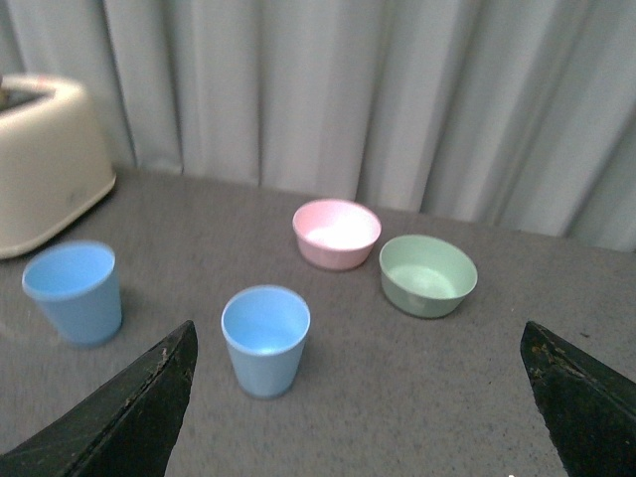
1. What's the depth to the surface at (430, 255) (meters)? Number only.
0.531
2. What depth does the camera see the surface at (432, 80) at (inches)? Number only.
21.8
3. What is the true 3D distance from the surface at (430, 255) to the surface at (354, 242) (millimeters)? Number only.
110
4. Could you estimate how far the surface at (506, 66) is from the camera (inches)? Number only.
21.6
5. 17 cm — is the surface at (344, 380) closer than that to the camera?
no
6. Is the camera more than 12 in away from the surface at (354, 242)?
yes
